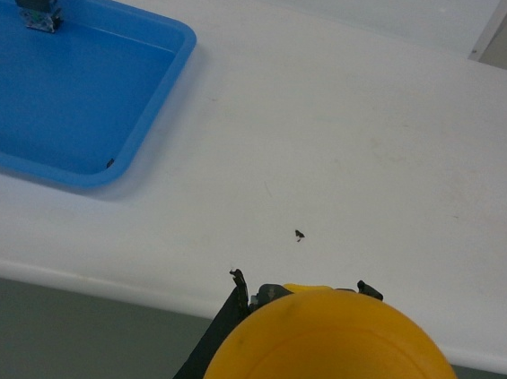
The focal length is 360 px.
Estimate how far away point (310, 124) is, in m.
0.423
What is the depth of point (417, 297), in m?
0.333
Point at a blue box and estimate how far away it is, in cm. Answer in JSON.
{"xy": [89, 111], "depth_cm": 36.4}
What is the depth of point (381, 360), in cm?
6.3
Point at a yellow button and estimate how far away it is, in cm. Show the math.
Position in the image: (331, 364)
Edge pixels: (214, 356), (443, 356)
Apparent span = 443 - 214 = 229 px
Physical span ~ 4.3 cm
Distance from the camera = focal length * physical span / apparent span = 360 * 4.3 / 229 = 6.8 cm
